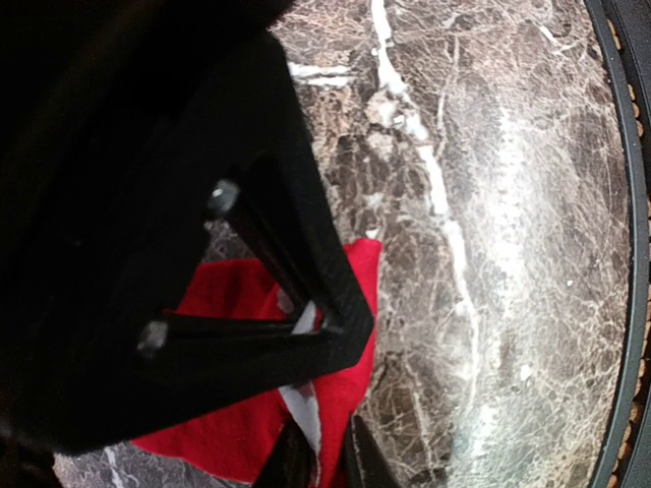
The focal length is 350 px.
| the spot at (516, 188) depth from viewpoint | 10 centimetres |
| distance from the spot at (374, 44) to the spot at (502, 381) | 13 centimetres |
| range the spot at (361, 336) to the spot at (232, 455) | 7 centimetres |
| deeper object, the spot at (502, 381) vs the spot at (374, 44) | the spot at (374, 44) |
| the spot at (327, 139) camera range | 12 centimetres |
